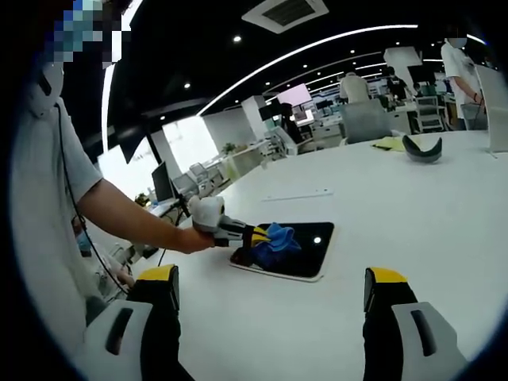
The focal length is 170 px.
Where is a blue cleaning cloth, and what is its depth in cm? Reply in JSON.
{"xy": [268, 253], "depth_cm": 34.5}
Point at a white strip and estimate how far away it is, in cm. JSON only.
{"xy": [263, 67], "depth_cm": 319.4}
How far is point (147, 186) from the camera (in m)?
3.459
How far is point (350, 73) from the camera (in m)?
1.520
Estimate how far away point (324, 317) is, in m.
0.177
